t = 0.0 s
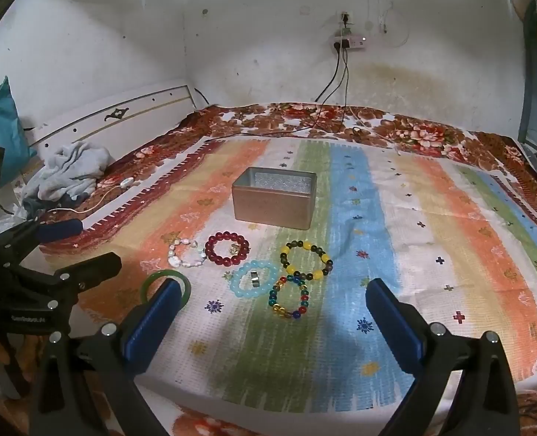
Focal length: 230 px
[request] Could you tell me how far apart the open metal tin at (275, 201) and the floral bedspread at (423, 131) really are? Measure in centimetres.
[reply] 90.5 cm
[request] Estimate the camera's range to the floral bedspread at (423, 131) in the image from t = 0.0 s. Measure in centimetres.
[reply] 81.1 cm
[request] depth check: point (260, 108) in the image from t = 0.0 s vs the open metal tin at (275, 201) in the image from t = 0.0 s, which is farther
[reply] point (260, 108) in the image from t = 0.0 s
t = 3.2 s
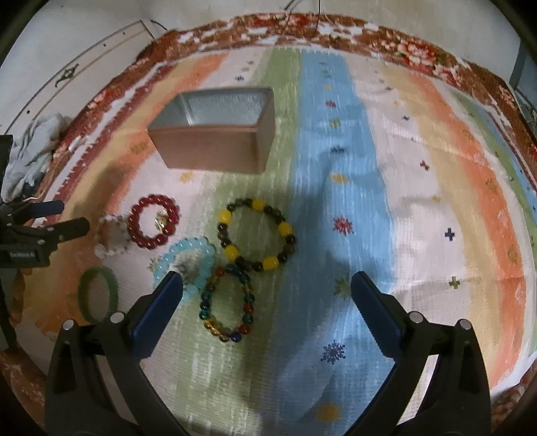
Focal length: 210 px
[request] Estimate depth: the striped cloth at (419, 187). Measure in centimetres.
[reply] 21.3 cm
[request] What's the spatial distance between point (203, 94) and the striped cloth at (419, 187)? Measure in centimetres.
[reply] 31.9 cm
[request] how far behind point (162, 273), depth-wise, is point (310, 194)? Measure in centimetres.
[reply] 3.4 cm
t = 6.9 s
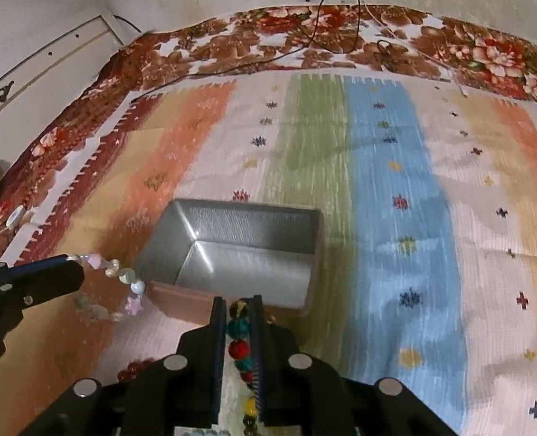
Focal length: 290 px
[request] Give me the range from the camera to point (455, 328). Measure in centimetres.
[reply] 20.6 cm
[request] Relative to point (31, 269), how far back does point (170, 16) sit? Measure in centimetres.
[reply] 76.4 cm
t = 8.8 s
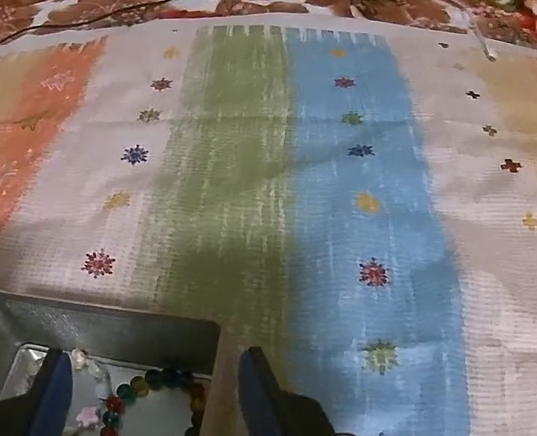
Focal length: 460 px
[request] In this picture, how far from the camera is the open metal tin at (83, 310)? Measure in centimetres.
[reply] 20.9 cm
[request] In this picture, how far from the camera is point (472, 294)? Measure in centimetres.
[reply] 28.1 cm
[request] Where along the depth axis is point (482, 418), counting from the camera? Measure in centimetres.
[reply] 22.8 cm
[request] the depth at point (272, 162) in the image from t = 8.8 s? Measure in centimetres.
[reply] 36.7 cm
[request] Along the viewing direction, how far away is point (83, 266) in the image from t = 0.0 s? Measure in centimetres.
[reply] 10.5 cm
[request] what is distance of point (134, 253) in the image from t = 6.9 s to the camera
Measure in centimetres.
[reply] 31.6 cm
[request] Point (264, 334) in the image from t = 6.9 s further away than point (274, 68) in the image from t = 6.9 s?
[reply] no
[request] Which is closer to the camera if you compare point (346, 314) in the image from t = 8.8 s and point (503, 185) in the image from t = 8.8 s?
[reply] point (346, 314) in the image from t = 8.8 s
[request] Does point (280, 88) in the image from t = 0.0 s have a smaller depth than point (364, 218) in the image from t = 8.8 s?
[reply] no
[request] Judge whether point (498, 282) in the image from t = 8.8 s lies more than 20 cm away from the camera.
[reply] yes
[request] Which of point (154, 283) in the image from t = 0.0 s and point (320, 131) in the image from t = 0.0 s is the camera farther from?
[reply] point (320, 131) in the image from t = 0.0 s
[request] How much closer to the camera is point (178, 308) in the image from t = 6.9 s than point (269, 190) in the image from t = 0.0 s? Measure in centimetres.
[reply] 14.5 cm
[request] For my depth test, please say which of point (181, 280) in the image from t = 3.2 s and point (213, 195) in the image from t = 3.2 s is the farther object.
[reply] point (213, 195) in the image from t = 3.2 s
